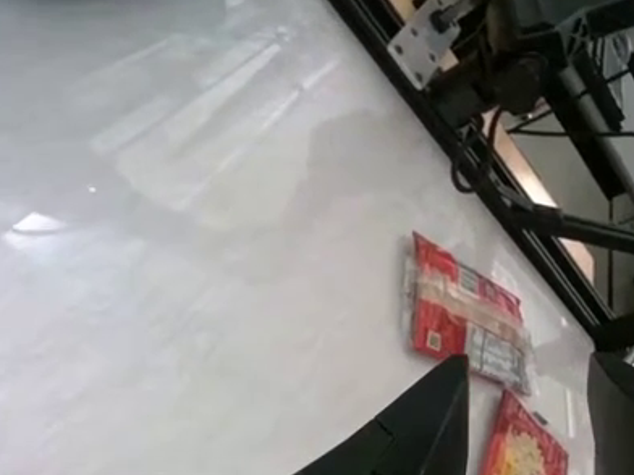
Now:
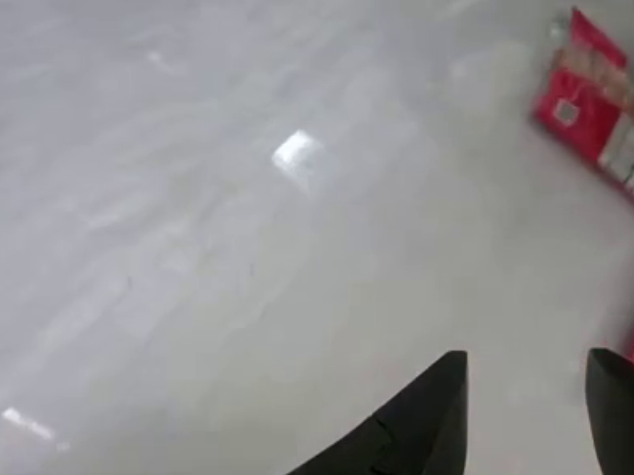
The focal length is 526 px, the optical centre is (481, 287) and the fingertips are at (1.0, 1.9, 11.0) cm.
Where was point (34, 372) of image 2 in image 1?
out of view
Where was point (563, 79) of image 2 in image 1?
[425, 311]
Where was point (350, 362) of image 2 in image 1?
out of view
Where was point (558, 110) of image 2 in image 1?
[429, 341]
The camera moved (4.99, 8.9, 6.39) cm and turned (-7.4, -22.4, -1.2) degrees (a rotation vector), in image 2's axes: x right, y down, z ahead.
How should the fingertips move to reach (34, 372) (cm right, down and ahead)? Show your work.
Match in image 1: out of view, so can't triangulate
Depth by eye ≈ 16.0 cm
Right of the camera ≈ -13.8 cm
Down from the camera ≈ 2.6 cm
From the fingertips = (right, down, depth) - fingertips = (-13.8, 2.6, 16.0) - (1.0, 1.9, 11.0) = (-14.8, 0.7, 5.0) cm
Between the fingers? no
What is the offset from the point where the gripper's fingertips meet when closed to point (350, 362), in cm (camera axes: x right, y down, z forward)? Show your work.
Match in image 1: out of view, so can't triangulate
Depth by eye ≈ 21.5 cm
Right of the camera = (x - centre x) * depth / focal length = (350 - 481) * 21.5 / 526 = -5.4 cm
Down from the camera = (y - centre y) * depth / focal length = (362 - 287) * 21.5 / 526 = 3.1 cm
From the fingertips = (right, down, depth) - fingertips = (-5.4, 3.1, 21.5) - (1.0, 1.9, 11.0) = (-6.4, 1.2, 10.5) cm
Between the fingers? no
